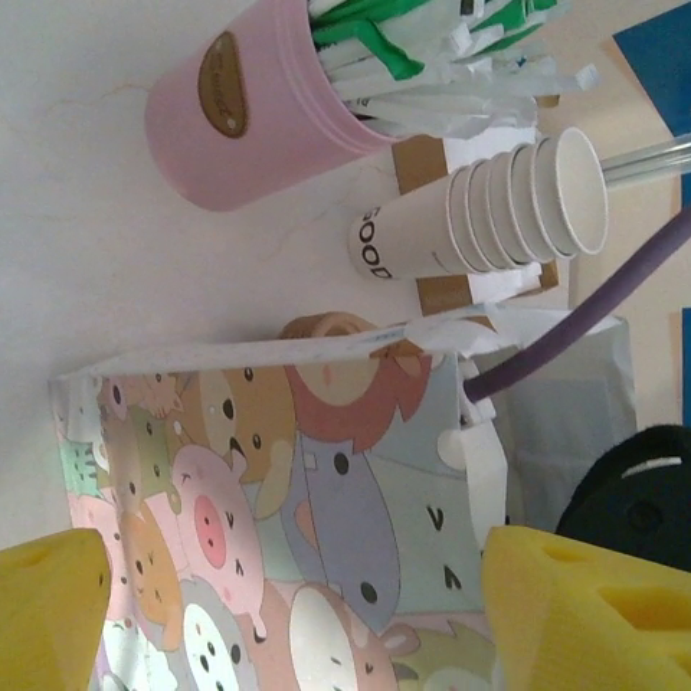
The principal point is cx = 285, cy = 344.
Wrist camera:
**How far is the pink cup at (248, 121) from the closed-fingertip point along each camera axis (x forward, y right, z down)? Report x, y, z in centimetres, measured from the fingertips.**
(22.1, -2.2, -15.9)

